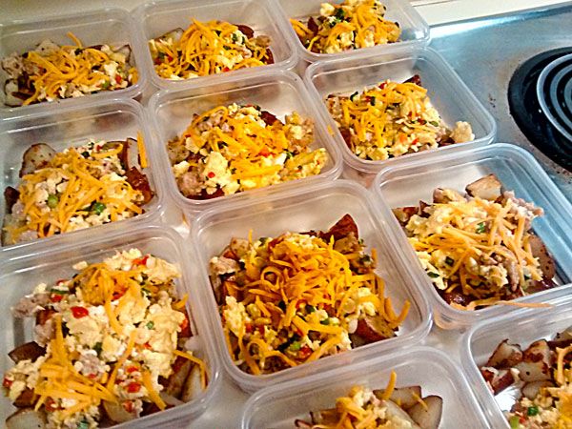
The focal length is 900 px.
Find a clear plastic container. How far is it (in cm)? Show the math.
Location: (309, 218)
Edges: (196, 220), (429, 310)
Size in pixels = √((429 - 196)² + (310 - 220)²) = 250 px
Physical size ≈ 16.7 cm
Depth = focal length · physical size / size in pixels = 900 · 16.7 / 250 = 60.1 cm
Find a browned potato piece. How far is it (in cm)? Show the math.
Location: (542, 255)
Edges: (531, 234), (553, 276)
Size in pixels = √((553 - 531)² + (276 - 234)²) = 47 px
Physical size ≈ 3.2 cm
Depth = focal length · physical size / size in pixels = 900 · 3.2 / 47 = 61.3 cm
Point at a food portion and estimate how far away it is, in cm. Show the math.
Location: (299, 298)
Edges: (219, 304), (408, 302)
Size in pixels = √((408 - 219)² + (304 - 302)²) = 189 px
Physical size ≈ 11.7 cm
Depth = focal length · physical size / size in pixels = 900 · 11.7 / 189 = 55.7 cm
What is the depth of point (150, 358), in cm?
53.0
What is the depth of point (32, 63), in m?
0.66
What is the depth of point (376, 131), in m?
0.64
